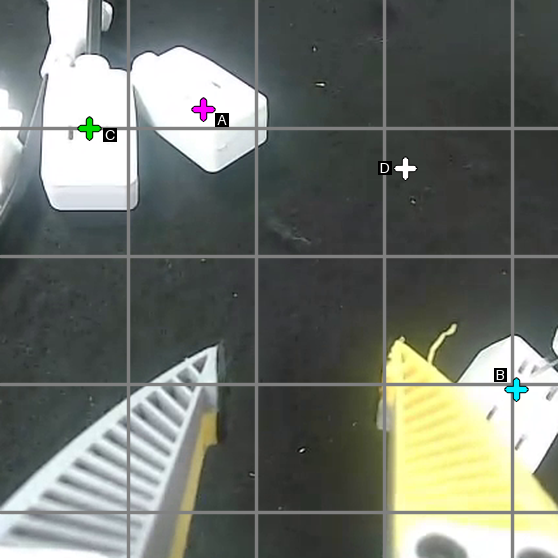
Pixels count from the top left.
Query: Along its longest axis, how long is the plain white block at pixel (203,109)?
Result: roughly 59 mm
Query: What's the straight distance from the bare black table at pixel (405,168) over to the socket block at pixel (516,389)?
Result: roughly 107 mm
